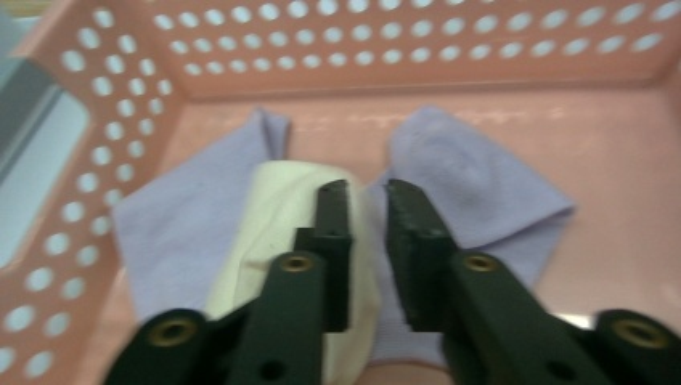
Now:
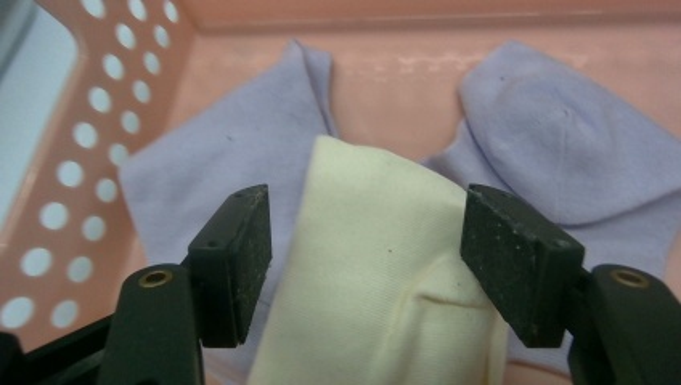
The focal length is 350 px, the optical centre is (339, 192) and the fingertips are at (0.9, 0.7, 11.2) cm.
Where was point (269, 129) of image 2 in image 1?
[231, 176]
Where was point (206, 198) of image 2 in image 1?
[178, 232]
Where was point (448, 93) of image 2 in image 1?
[378, 147]
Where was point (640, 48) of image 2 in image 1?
[529, 109]
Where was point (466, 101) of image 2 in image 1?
[390, 153]
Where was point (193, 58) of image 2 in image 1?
[182, 122]
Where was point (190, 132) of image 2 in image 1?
[170, 180]
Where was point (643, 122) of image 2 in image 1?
[520, 166]
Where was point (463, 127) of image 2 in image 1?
[385, 172]
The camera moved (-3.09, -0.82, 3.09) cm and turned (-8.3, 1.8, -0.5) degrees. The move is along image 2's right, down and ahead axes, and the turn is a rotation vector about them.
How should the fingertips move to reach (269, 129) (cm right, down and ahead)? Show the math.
In image 1: (231, 176)
Lens distortion: small
Corrected for the turn = (231, 176) rotated by (8.3, -1.8, 0.5) degrees = (217, 123)
Disparity in x = 217 - 269 = -52 px
Pixels from centre = 217 - 339 = -122 px
Depth = (focal length · move right - pixels from centre · move ahead) / disparity = (350 · (-3.09) - (-122) · 3.09) / (-52) = (-1081.5 - (-376.98)) / (-52) = -704.52 / (-52) = 13.5 cm
Right of the camera = (x - centre x) · depth / focal length = (269 - 339) · 13.5 / 350 = -2.7 cm
Down from the camera = (y - centre y) · depth / focal length = (129 - 192) · 13.5 / 350 = -2.4 cm
Offset = (right, down, depth) - fingertips = (-2.7, -2.4, 13.5) - (0.9, 0.7, 11.2) = (-3.6, -3.1, 2.3) cm
Would the fingertips close on that exact spot? no
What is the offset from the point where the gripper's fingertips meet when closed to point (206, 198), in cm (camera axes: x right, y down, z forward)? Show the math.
In image 1: (178, 232)
Lens distortion: small
Corrected for the turn = (178, 232) rotated by (8.3, -1.8, 0.5) degrees = (165, 180)
Disparity in x = 165 - 206 = -41 px
Pixels from centre = 165 - 339 = -174 px
Depth = (focal length · move right - pixels from centre · move ahead) / disparity = (350 · (-3.09) - (-174) · 3.09) / (-41) = (-1081.5 - (-537.66)) / (-41) = -543.84 / (-41) = 13.3 cm
Right of the camera = (x - centre x) · depth / focal length = (206 - 339) · 13.3 / 350 = -5.1 cm
Down from the camera = (y - centre y) · depth / focal length = (198 - 192) · 13.3 / 350 = 0.2 cm
Offset = (right, down, depth) - fingertips = (-5.1, 0.2, 13.3) - (0.9, 0.7, 11.2) = (-6.0, -0.5, 2.1) cm
Would the fingertips close on that exact spot? no
